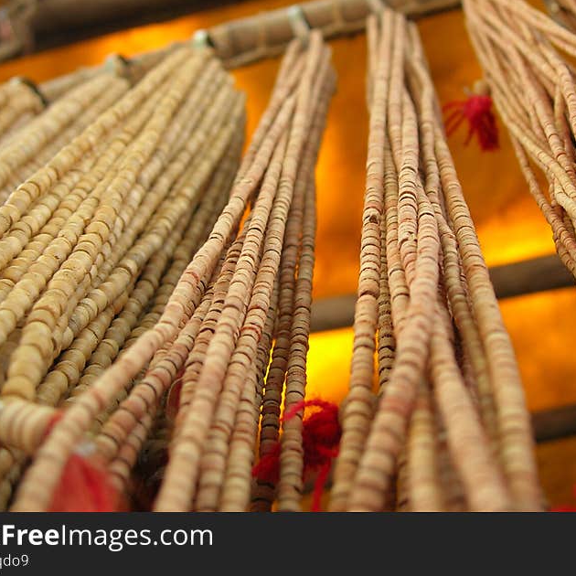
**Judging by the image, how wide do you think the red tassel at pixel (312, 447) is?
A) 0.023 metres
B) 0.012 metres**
A

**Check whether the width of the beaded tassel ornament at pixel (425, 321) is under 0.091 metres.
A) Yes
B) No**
A

